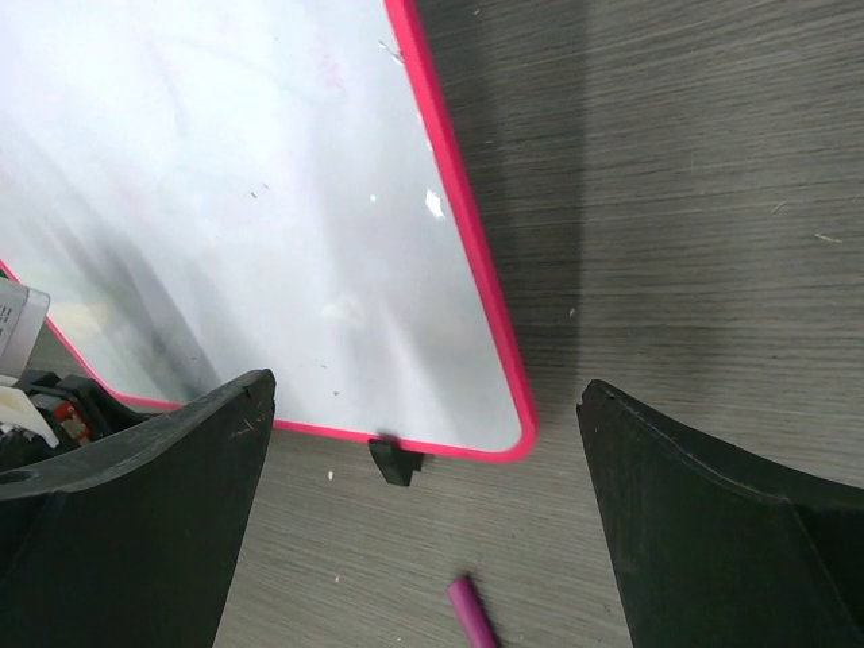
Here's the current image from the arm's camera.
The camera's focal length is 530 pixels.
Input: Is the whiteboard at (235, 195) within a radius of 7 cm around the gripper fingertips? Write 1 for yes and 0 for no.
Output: 0
